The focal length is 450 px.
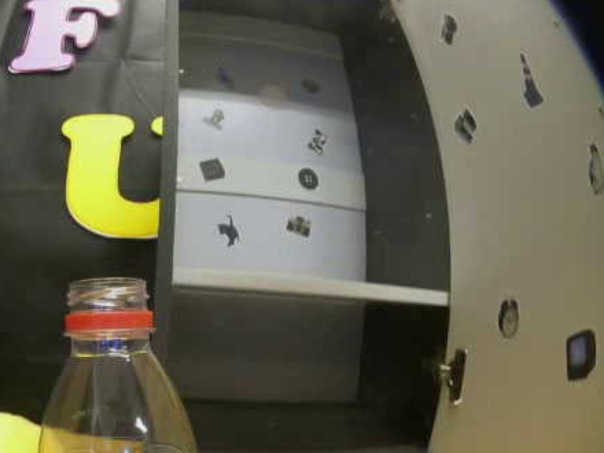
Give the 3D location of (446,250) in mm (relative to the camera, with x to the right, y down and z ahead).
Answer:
(193, 25, 554)

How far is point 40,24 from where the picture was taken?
92.0 cm

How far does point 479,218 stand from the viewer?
19.32 inches

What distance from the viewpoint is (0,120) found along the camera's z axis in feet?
2.637

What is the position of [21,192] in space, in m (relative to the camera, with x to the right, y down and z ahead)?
(-0.565, -0.101, 0.771)

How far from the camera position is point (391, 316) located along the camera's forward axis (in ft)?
2.202

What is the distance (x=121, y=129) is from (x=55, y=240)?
1.018ft

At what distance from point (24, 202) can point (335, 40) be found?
2.534 ft

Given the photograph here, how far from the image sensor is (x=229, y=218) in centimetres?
72.7

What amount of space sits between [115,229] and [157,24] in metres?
0.651

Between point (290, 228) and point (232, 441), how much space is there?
422 mm

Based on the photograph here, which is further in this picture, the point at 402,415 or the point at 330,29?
the point at 330,29

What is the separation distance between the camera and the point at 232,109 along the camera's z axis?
76.0 cm

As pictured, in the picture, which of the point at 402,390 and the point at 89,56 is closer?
the point at 402,390

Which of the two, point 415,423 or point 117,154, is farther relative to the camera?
point 117,154

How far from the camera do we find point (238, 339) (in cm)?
68.7

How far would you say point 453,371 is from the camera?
18.42 inches

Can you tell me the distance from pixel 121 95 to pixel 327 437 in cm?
87.6

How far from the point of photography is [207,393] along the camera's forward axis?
663 millimetres

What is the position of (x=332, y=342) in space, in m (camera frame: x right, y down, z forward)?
(0.063, 0.225, 0.759)

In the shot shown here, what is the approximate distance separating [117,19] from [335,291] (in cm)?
98.8
